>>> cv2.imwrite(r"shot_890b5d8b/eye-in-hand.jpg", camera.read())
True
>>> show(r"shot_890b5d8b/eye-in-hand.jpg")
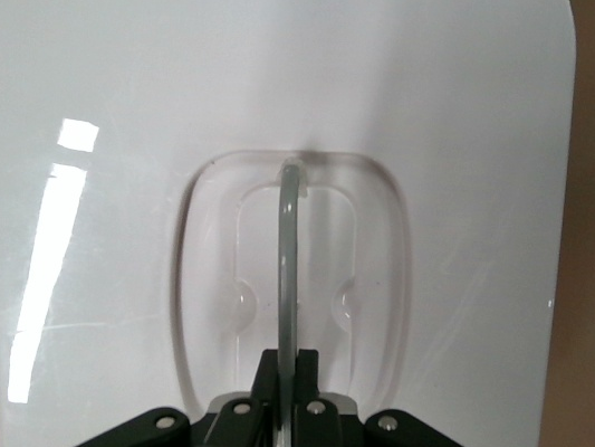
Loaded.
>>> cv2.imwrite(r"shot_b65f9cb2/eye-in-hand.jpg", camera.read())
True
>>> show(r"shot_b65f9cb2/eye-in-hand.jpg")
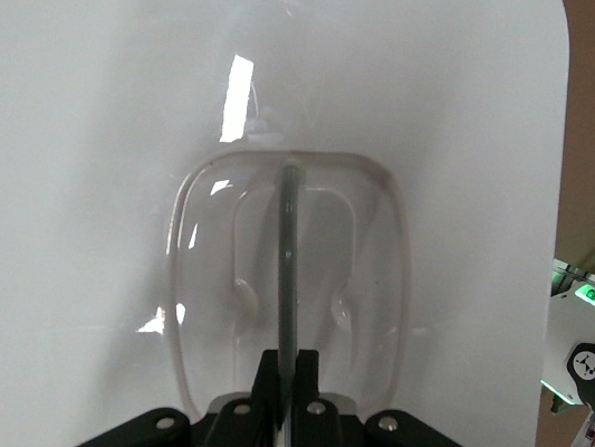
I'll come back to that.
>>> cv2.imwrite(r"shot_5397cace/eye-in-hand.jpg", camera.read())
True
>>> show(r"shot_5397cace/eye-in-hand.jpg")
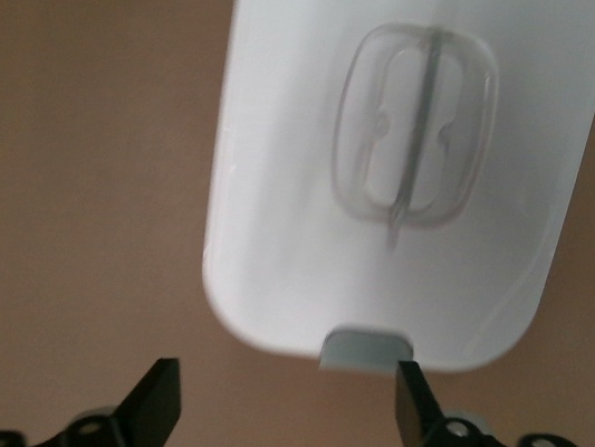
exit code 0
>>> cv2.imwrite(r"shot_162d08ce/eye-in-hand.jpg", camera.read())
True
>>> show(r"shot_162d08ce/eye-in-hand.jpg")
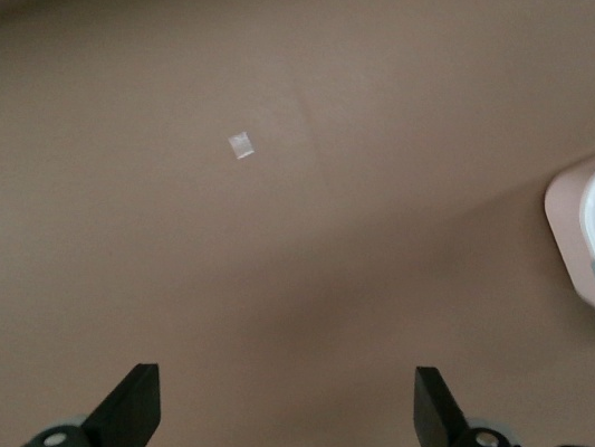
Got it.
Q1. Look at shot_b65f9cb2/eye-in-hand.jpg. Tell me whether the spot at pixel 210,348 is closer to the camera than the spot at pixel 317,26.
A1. no

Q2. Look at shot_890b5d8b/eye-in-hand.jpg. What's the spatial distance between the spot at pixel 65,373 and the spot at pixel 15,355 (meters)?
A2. 0.021 meters

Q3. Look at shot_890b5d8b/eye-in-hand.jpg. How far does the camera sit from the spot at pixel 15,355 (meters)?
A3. 0.181 meters

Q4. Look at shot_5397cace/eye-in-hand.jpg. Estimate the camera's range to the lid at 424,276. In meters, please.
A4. 0.290 meters

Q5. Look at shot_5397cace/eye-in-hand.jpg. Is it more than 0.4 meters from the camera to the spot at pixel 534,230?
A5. no

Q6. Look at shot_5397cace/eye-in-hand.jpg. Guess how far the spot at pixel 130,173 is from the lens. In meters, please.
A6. 0.363 meters

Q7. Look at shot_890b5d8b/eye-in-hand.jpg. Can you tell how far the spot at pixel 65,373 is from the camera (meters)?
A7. 0.185 meters

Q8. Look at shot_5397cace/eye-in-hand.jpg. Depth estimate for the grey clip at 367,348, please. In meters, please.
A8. 0.297 meters

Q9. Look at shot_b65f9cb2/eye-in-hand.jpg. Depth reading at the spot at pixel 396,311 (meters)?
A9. 0.194 meters

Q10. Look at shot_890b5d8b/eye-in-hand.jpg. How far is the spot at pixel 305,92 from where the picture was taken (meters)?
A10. 0.172 meters

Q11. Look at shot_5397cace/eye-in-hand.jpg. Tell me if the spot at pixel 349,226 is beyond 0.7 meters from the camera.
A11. no

